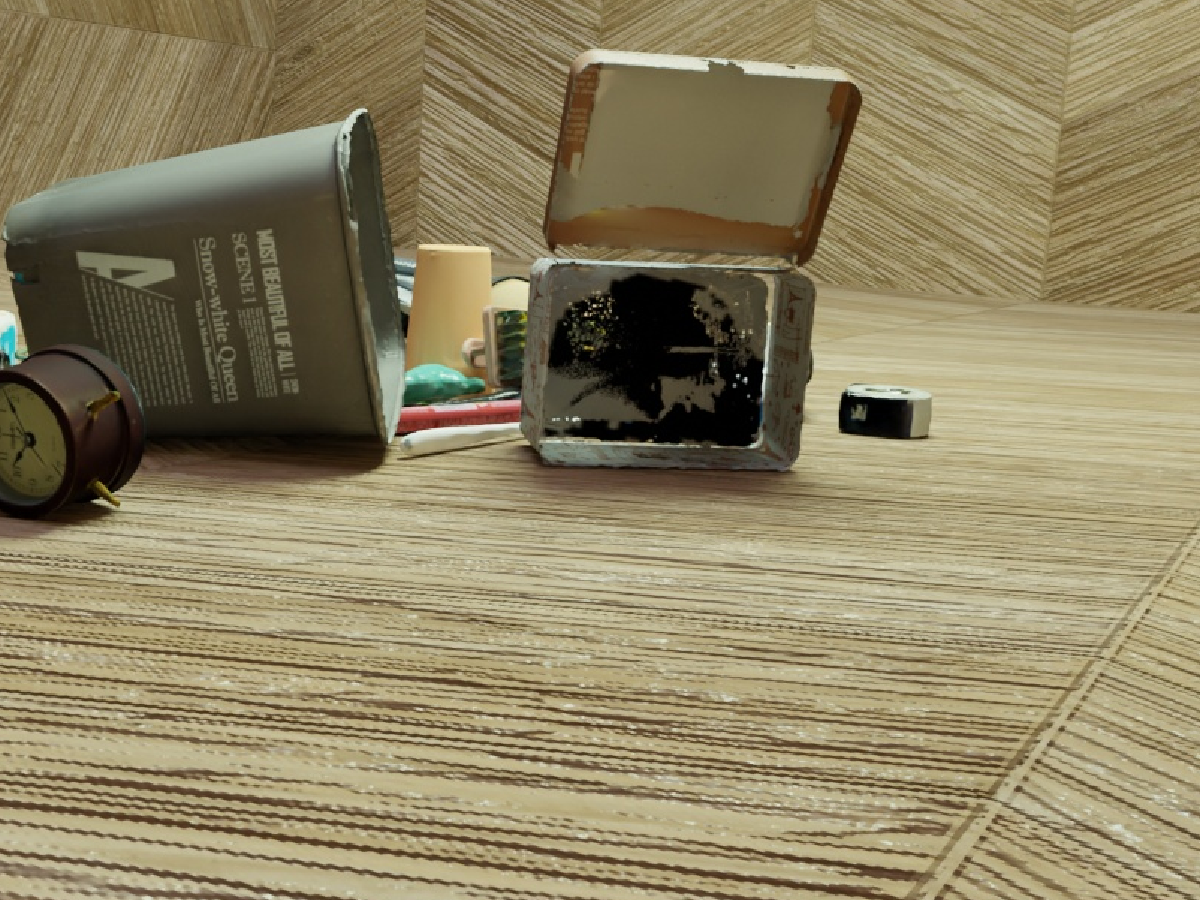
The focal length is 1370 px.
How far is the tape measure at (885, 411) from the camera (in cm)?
104.8
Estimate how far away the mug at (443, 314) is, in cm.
111.1
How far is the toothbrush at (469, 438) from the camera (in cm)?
92.4
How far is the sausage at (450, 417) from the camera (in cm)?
96.4
